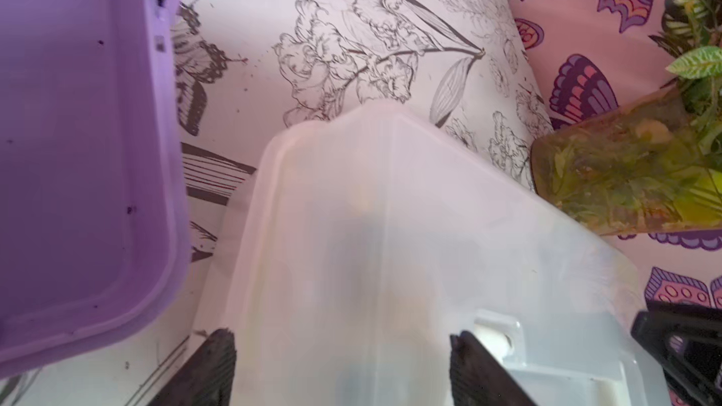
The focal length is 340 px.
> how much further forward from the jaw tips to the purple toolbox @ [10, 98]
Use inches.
Around 3.4 inches
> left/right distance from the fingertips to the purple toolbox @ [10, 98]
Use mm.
153 millimeters to the left
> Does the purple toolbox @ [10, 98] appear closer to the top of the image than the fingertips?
Yes
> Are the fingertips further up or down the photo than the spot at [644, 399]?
Up
